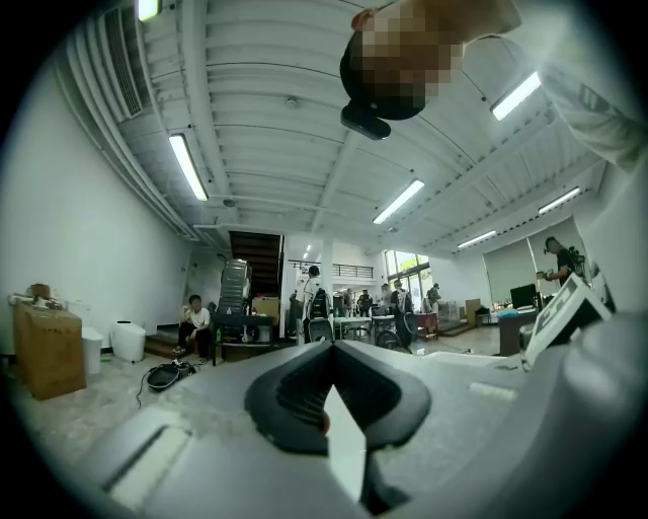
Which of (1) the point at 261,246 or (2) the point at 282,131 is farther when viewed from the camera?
(1) the point at 261,246

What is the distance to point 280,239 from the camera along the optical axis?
3748 mm

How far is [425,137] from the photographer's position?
133.7cm

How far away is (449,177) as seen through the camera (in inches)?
73.67

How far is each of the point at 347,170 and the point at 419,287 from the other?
211.15 inches

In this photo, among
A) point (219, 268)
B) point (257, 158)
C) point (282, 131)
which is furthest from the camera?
point (219, 268)

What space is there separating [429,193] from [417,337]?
11.658ft

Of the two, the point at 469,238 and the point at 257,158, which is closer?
the point at 257,158

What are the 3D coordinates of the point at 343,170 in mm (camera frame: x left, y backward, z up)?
(-193, -1785, 1197)

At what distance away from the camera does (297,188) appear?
2285 millimetres

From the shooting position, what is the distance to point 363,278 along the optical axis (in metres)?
5.80

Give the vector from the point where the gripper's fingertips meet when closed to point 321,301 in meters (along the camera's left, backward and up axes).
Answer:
(0.121, -2.226, -0.538)

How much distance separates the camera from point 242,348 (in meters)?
2.25

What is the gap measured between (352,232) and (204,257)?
14.600 ft

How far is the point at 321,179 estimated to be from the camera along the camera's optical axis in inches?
84.26

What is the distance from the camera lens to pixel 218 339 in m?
2.21

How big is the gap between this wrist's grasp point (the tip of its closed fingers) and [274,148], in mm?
2198

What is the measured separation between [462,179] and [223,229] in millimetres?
4609

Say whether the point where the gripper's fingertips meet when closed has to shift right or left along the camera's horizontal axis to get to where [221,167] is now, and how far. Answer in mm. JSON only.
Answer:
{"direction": "left", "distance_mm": 1487}

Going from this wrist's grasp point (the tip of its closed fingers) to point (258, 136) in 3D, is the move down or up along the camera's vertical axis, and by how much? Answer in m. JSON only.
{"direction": "up", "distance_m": 1.544}

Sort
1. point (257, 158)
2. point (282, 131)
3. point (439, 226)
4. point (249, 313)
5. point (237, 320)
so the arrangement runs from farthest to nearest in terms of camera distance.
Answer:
point (439, 226) → point (249, 313) → point (237, 320) → point (257, 158) → point (282, 131)

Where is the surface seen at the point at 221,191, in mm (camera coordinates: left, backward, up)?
(1684, -1975, 1140)

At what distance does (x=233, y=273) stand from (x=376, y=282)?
4.96 m

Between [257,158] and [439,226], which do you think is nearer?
[257,158]

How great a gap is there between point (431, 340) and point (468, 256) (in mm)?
3323

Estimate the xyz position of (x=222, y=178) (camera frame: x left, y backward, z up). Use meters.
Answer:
(1.550, -1.793, 1.236)

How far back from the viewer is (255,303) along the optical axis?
2594mm
